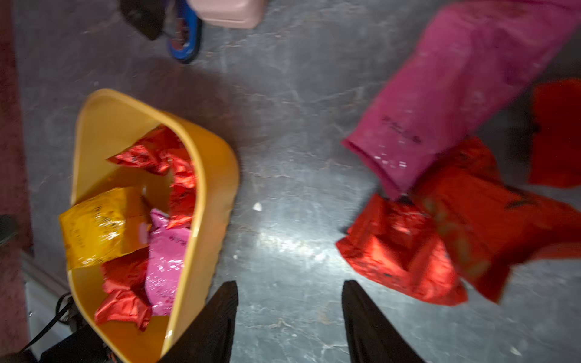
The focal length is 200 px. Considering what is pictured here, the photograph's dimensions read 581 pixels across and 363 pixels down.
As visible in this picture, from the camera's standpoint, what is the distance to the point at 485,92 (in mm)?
114

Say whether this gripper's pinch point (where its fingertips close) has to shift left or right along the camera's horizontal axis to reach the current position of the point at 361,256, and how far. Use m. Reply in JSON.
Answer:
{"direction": "right", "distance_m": 0.054}

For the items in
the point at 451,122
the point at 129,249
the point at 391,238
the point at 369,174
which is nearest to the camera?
the point at 451,122

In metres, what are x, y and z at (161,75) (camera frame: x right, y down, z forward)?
(-0.147, -0.114, 0.239)

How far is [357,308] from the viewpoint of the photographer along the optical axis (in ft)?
0.249

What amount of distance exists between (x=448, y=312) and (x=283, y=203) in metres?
0.154

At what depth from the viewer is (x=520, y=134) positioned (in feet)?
0.426

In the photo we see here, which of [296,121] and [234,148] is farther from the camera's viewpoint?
[234,148]

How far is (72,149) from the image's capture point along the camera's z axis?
33.1 centimetres

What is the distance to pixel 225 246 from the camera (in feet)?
0.759

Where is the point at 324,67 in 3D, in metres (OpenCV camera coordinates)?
(0.031, -0.087, 0.171)

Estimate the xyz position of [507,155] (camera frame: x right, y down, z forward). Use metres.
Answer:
(0.145, -0.015, 0.133)

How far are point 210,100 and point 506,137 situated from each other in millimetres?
246

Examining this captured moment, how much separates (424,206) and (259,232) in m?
0.147

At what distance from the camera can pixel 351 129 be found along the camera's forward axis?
0.552ft

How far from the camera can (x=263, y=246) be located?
0.213 m

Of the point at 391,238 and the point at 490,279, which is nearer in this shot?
the point at 490,279

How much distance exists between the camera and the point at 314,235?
7.51 inches

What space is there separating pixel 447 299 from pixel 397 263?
44mm

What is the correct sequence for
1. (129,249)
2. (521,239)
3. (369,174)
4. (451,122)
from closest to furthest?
(521,239)
(451,122)
(369,174)
(129,249)

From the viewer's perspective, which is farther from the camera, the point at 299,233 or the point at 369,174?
the point at 299,233

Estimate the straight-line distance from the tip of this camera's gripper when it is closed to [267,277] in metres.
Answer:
0.130

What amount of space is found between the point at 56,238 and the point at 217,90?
0.445 m

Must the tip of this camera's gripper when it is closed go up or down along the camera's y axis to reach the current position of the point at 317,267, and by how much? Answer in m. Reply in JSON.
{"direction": "down", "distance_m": 0.027}

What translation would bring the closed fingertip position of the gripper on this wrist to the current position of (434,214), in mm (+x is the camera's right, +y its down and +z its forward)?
(84, -32, 22)

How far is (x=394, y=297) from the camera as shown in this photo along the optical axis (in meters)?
0.170

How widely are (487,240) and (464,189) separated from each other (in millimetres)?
25
